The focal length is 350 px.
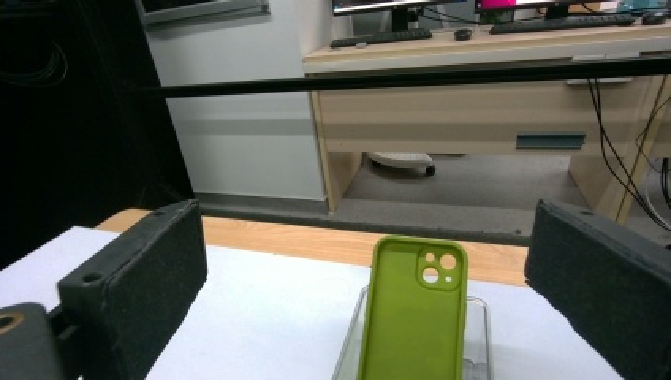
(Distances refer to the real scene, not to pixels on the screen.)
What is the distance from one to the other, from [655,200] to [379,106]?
1.132 metres

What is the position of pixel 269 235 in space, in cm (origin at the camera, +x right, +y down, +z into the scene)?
(-10.3, 7.2, 54.8)

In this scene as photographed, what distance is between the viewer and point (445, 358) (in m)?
0.255

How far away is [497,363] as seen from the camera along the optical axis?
295 millimetres

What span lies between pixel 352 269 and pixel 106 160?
1.461 metres

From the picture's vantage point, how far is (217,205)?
1.919 m

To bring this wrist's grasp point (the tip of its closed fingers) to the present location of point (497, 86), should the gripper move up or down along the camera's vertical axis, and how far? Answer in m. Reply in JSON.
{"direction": "up", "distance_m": 0.374}

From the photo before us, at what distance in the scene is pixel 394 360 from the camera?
0.865 ft

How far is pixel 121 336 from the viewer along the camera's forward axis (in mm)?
61

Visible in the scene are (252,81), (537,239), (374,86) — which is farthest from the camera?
(252,81)

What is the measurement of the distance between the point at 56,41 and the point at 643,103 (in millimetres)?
2023

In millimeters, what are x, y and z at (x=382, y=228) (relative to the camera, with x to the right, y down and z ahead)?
(218, 179, 1580)

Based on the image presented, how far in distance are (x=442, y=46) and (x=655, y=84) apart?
2.175 ft

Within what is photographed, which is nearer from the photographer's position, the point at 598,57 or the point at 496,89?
the point at 598,57

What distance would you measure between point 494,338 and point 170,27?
167.7 cm

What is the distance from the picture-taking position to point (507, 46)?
1.131 meters

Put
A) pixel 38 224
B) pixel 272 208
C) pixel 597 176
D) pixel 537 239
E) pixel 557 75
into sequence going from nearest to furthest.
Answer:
pixel 537 239 < pixel 557 75 < pixel 38 224 < pixel 597 176 < pixel 272 208

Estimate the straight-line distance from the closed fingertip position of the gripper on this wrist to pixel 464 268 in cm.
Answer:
18.9

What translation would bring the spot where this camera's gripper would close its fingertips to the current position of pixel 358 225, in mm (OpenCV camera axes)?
(103, 163, 1513)

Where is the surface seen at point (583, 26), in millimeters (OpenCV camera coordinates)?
(848, -558, 1164)

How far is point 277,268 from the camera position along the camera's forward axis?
1.452 ft

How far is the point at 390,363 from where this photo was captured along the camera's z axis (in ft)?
0.866

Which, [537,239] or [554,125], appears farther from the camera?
[554,125]

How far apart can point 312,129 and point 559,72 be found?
939mm

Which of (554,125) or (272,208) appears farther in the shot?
(272,208)

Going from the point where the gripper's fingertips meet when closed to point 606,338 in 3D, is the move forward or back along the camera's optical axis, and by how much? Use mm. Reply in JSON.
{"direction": "back", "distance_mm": 42}

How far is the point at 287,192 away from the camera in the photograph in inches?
68.94
